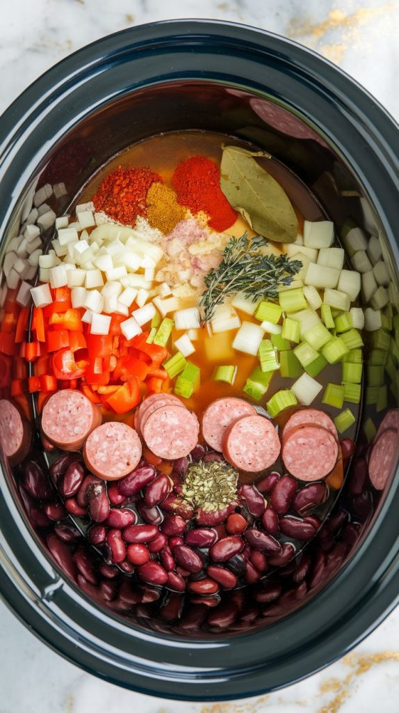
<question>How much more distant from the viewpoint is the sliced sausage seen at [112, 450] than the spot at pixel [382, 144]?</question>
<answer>68 millimetres</answer>
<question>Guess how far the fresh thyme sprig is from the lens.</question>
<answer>508 millimetres</answer>
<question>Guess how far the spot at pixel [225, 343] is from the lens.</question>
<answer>535 millimetres</answer>
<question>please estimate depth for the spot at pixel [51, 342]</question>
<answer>517 millimetres</answer>
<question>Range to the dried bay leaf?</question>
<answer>522 millimetres</answer>
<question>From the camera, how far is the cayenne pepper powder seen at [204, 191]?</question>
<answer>528 millimetres</answer>
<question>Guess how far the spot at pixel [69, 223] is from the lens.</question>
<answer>539 millimetres</answer>
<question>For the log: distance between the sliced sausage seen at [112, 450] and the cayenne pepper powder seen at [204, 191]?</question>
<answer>172 millimetres</answer>
